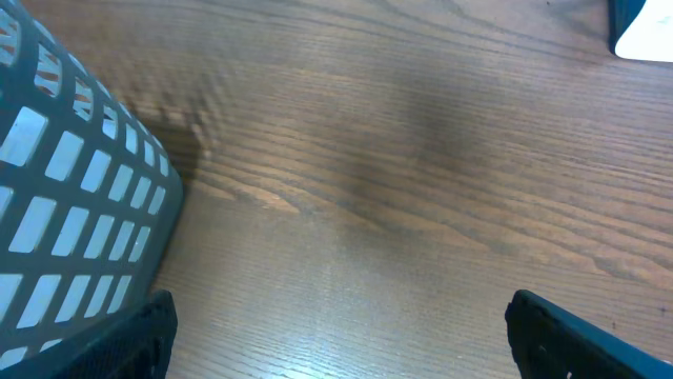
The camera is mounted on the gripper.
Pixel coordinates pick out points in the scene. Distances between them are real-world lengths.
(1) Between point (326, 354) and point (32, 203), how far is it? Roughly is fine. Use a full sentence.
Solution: The direct distance between point (32, 203) and point (326, 354) works out to 211 millimeters.
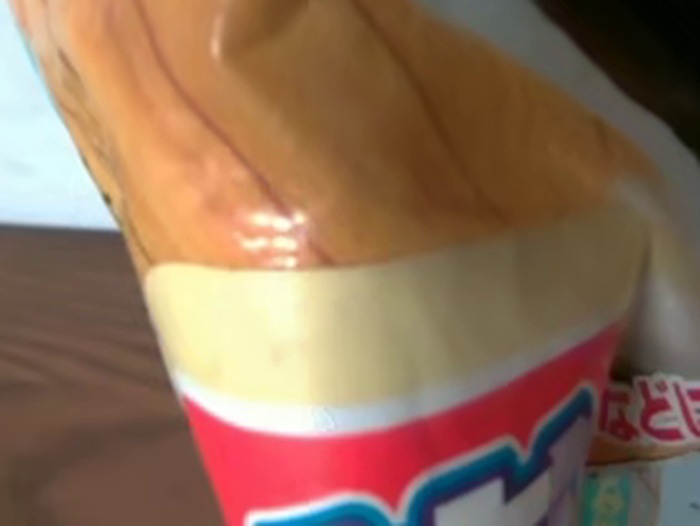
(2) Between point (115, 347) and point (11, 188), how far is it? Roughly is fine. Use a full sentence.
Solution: The direct distance between point (11, 188) and point (115, 347) works out to 77 millimeters.
